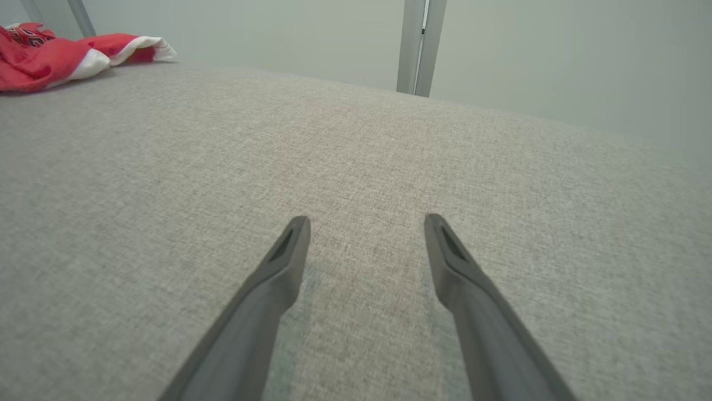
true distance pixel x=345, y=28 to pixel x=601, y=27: 447 mm.
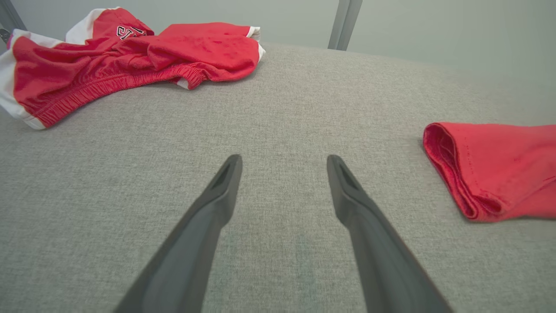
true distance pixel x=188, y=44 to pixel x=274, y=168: 201 mm.
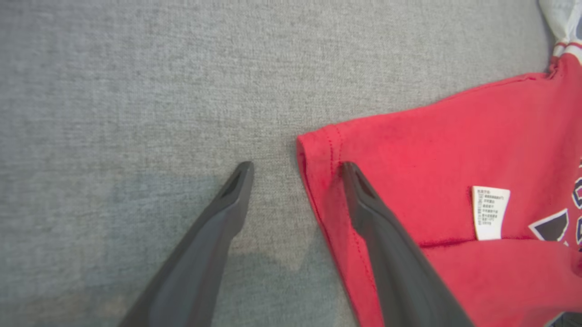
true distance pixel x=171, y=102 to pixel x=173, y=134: 13 mm.
